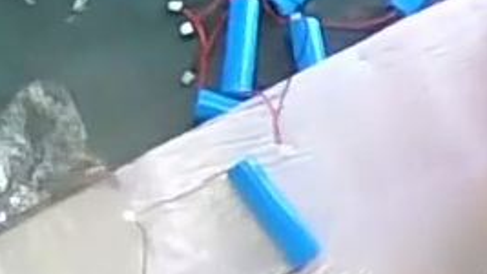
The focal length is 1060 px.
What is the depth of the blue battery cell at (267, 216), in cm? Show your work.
Endpoints: (237, 163), (311, 264)
Physical size ≈ 5.2 cm
Apparent size = √((311 − 237)² + (264 − 163)²) = 125 px
Distance from the camera = focal length × physical size ÷ apparent size = 1060 × 5.2 ÷ 125 = 44.1 cm
